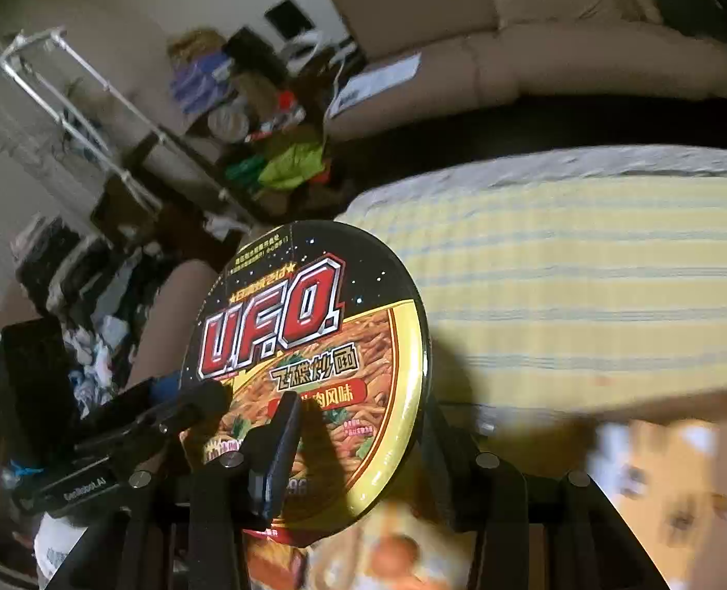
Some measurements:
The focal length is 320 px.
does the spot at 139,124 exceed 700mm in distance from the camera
yes
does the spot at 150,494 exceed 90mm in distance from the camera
no
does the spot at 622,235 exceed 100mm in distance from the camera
yes
